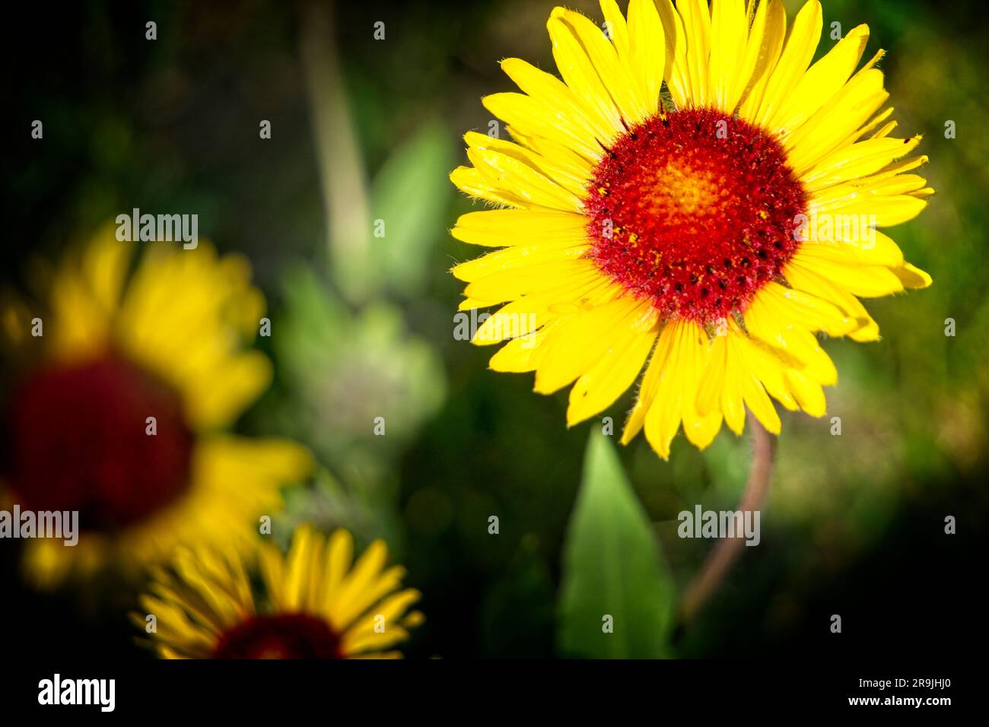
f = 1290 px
From the camera's point of view, is the surface at (338, 436) or the green leaf at (613, 569) farther away?
the surface at (338, 436)
Find the distance between the curved stem at (734, 543) and the camera. (in centimetres) Round it.
approx. 19 cm
depth of the yellow flower at (286, 604)
(in centimetres) Round it.
approx. 20 cm
10 cm — is the surface at (337, 484) closer than that to the camera? (yes/no)
no
nearer the camera? the red disk florets at (693, 211) or the surface at (787, 577)
the red disk florets at (693, 211)
I want to know how far the surface at (208, 415) is from the camera. (in centimetres) Round it.
approx. 23 cm
Between the red disk florets at (693, 211) and the green leaf at (613, 569), how far is it? (in centimetres) Round it.
approx. 6 cm
